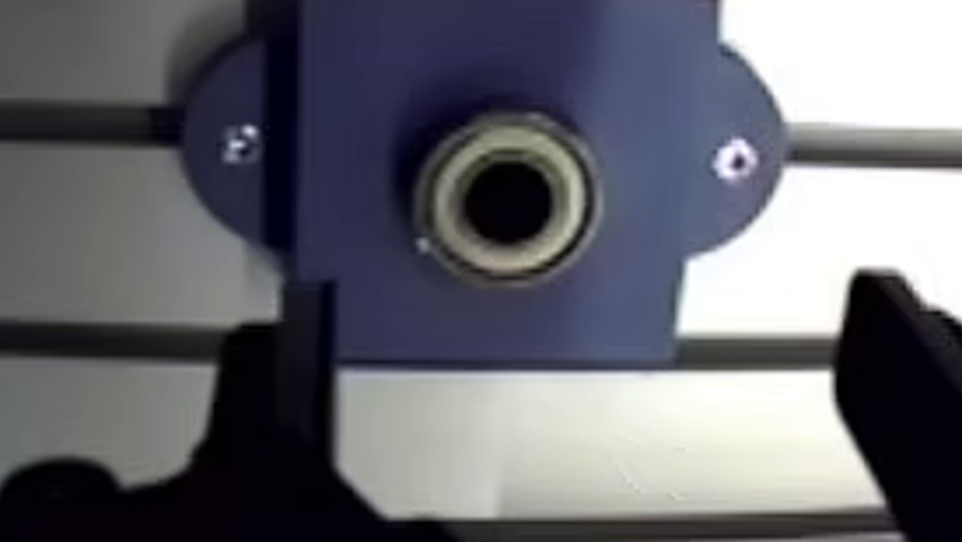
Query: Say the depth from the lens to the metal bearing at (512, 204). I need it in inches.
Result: Somewhere near 9.5 inches.
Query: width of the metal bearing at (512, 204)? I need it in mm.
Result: Roughly 33 millimeters.
